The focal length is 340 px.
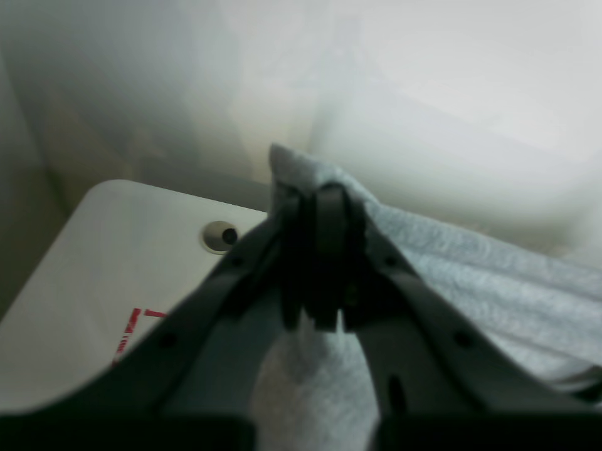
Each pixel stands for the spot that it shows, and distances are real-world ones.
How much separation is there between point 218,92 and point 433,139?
0.354m

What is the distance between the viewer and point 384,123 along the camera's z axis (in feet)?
1.774

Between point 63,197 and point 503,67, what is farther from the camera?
point 63,197

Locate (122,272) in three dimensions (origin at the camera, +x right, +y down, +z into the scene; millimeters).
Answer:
(-271, 72, 534)

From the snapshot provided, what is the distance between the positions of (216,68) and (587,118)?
1.842ft

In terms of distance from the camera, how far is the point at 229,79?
537 mm

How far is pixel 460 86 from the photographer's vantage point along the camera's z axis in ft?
1.590

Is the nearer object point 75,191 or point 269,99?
point 269,99

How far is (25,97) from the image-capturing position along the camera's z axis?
620 mm

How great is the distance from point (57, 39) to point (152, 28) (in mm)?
162

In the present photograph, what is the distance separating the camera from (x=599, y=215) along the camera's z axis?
0.589 meters

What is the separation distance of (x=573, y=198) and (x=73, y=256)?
838 mm

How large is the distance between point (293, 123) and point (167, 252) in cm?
29.6

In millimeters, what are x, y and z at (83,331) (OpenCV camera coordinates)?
(-289, 142, 467)

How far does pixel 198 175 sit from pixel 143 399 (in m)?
0.666

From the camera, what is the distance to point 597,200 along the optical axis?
1.865 ft

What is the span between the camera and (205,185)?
0.697 metres

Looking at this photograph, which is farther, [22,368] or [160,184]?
[160,184]

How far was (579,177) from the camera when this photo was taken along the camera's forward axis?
0.548m

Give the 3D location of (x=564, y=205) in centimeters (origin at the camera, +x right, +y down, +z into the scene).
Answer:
(47.6, -3.6, 58.8)

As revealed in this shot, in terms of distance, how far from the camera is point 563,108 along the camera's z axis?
18.84 inches
